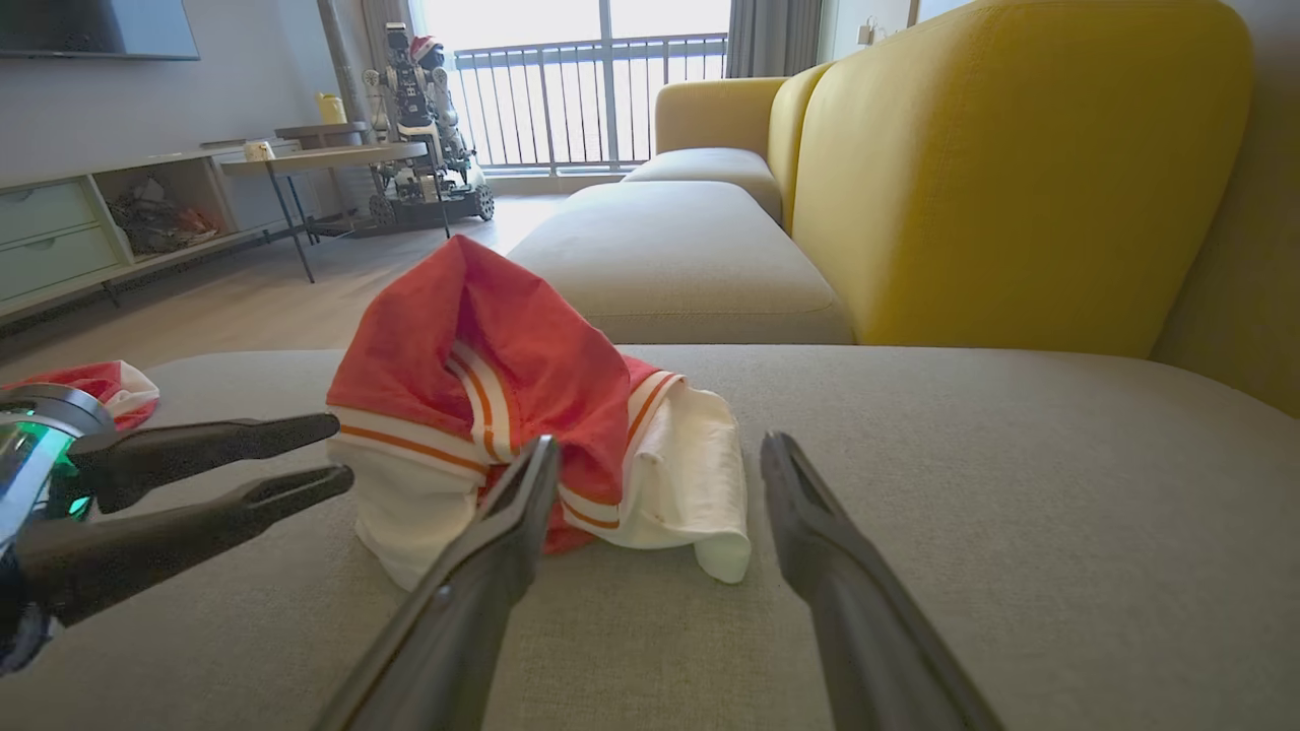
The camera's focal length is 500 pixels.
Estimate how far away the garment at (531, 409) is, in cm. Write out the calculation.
Physical size: about 19.1 cm
Endpoints: (336, 414), (725, 405)
Apparent size = sqrt((725 - 336)^2 + (414 - 405)^2) = 389 px
Depth = focal length * physical size / apparent size = 500 * 19.1 / 389 = 24.6 cm
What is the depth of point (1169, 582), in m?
0.21
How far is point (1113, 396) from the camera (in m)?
0.35
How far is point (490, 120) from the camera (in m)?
3.77
